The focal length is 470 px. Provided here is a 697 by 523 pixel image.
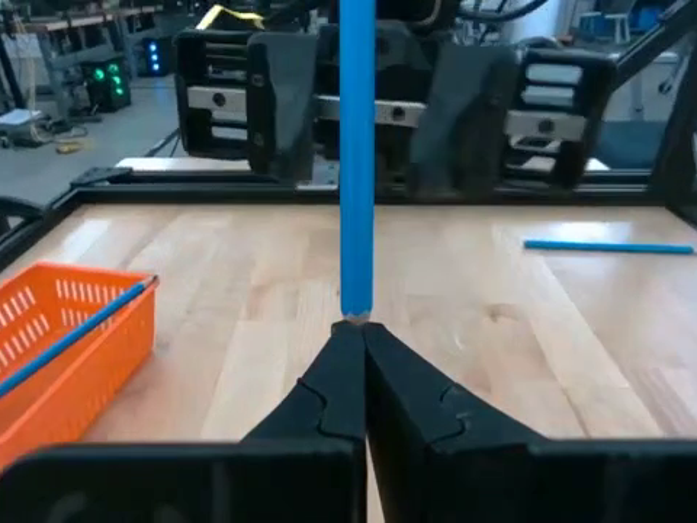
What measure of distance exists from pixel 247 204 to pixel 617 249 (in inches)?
16.26

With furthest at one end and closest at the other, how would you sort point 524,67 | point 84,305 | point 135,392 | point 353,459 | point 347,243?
point 84,305 > point 135,392 > point 524,67 > point 347,243 > point 353,459

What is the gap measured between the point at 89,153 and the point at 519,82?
3.91m

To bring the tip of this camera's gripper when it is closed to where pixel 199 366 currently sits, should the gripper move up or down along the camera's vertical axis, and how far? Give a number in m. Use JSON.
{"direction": "down", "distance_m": 0.056}

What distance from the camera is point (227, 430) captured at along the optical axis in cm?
28.6

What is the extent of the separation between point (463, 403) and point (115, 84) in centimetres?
534.1

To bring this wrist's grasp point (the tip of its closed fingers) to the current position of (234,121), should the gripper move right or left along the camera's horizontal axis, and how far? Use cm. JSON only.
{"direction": "left", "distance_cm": 5.7}

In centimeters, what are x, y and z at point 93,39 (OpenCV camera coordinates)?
(-267.6, -232.4, 474.9)

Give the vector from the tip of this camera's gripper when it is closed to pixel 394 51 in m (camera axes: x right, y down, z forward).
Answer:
(0.015, -0.106, 0.083)

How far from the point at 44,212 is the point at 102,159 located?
10.586ft

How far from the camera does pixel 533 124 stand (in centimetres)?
19.7

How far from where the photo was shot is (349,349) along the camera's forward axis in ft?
0.29

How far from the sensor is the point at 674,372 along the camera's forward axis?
33.7 cm

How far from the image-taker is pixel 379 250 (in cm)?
48.3

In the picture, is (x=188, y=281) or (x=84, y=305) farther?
(x=188, y=281)

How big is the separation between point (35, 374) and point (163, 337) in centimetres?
9.0

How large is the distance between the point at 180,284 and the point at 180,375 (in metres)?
0.12

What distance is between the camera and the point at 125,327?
0.987ft

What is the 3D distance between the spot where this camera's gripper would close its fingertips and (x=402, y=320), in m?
0.28

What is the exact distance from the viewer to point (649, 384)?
32.7cm

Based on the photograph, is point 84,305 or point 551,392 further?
point 84,305

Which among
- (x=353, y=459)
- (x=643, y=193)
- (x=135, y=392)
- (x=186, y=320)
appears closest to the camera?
(x=353, y=459)

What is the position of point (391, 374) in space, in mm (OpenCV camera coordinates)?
(7, 19, 79)

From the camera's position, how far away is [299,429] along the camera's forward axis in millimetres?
60

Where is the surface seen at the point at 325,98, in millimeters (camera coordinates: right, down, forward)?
(-10, -70, 201)

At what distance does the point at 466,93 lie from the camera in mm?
181

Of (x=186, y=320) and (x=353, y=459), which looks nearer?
(x=353, y=459)
